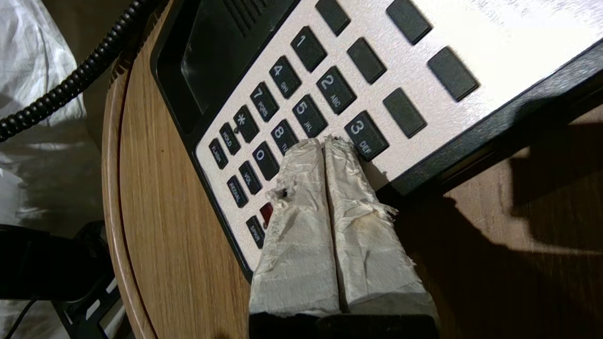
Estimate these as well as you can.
Q: What's the camera's distance to the spot at pixel x=501, y=72?
A: Maybe 9 centimetres.
Q: Camera distance of the spot at pixel x=126, y=23?
A: Somewhere near 26 centimetres.
Q: The keypad located at x=291, y=110 vs the spot at pixel x=476, y=5: is the first one farther from the camera? (yes/no)
A: Yes.
Q: Tell me the distance from the viewpoint to the spot at pixel x=112, y=303.
A: Approximately 48 centimetres.
Q: Is the spot at pixel x=200, y=127 farther from the camera than the spot at pixel x=116, y=250? (yes/no)
A: No.
Q: Depth reading at the spot at pixel x=38, y=136?
A: Approximately 44 centimetres.
Q: Checking: how far is the spot at pixel x=38, y=136 from the keypad located at x=291, y=110?
A: My estimate is 46 centimetres.
